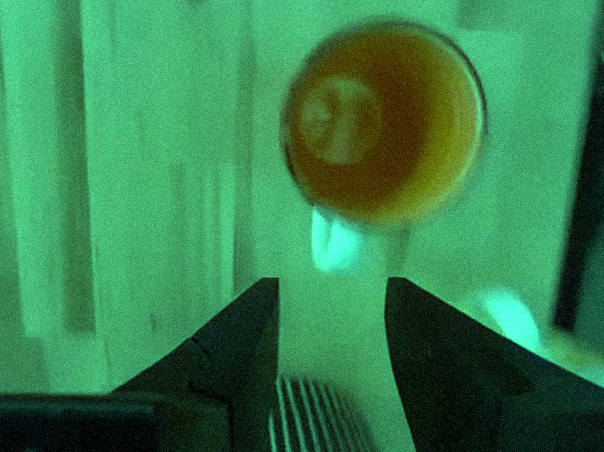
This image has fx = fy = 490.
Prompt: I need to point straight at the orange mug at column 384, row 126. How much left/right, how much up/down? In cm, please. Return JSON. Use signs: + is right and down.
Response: {"right_cm": 3.9, "down_cm": -1.1}

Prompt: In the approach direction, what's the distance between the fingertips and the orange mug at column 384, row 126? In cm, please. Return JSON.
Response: {"answer_cm": 17.3}

